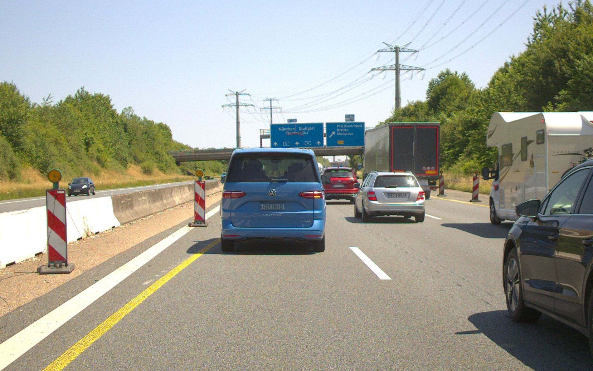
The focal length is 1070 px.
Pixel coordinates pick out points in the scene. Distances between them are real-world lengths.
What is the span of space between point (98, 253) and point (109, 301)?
6.95m

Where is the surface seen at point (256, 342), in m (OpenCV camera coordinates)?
(-0.35, 1.36, 9.35)

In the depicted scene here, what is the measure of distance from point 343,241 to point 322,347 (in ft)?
42.3

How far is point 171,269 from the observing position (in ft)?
51.8

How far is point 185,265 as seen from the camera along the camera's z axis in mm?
16414

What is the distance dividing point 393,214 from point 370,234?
561 centimetres

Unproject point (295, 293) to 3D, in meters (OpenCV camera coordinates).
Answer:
(-0.01, 1.29, 12.98)

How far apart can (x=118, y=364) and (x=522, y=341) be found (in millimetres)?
3614

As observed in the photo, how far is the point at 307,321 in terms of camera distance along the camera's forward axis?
1055cm

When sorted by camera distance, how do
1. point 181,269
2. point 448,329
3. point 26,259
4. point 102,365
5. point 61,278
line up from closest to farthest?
point 102,365
point 448,329
point 61,278
point 181,269
point 26,259

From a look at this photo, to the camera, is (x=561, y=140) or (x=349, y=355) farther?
(x=561, y=140)

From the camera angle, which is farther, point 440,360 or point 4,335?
point 4,335

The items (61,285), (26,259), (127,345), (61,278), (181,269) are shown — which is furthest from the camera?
(26,259)

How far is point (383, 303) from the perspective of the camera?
12.1 metres

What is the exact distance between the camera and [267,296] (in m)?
12.7

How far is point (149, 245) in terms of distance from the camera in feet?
67.0

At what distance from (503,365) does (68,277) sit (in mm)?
8027

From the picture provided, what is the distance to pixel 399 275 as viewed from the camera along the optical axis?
15.1 metres

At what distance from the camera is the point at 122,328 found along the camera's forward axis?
10.1m

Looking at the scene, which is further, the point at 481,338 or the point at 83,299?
the point at 83,299

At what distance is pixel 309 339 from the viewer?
31.4 feet

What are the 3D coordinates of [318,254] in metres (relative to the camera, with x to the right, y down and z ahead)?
(0.37, 1.19, 18.67)

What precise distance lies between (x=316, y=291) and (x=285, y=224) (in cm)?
527
